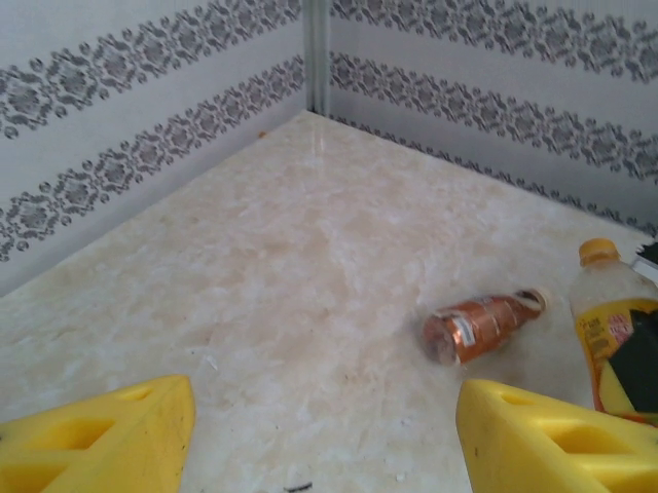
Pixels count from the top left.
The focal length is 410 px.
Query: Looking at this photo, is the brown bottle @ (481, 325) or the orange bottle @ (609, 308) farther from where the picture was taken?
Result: The brown bottle, it's more distant.
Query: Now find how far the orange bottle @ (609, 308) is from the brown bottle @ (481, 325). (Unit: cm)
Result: Just about 11.4 cm.
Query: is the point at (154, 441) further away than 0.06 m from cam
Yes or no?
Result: yes
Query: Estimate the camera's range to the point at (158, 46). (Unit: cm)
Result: Looks like 55.4 cm.
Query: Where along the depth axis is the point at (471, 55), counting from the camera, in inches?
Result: 25.5 in or so.
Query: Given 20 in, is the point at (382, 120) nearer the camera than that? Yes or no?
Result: no
